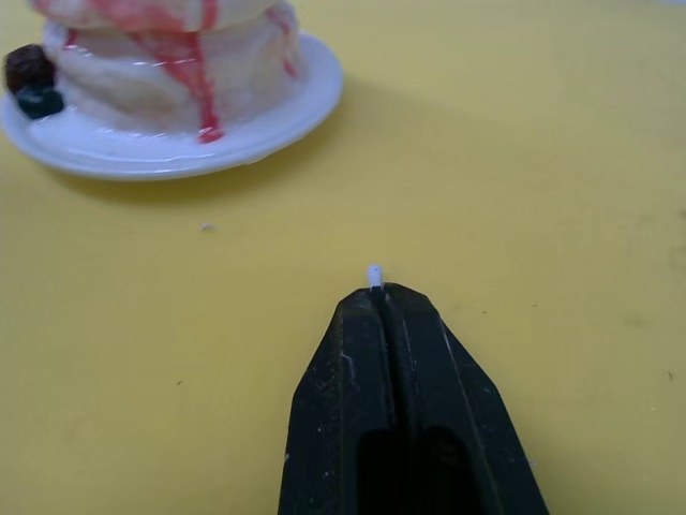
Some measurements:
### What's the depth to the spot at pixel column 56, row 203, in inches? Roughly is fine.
5

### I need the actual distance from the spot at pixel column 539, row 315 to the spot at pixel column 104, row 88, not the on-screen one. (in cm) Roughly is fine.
14

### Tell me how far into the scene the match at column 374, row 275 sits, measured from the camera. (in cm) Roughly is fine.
11

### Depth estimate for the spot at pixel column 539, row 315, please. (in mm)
110

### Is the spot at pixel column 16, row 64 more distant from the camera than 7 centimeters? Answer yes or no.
yes

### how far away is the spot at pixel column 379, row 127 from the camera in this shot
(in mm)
171

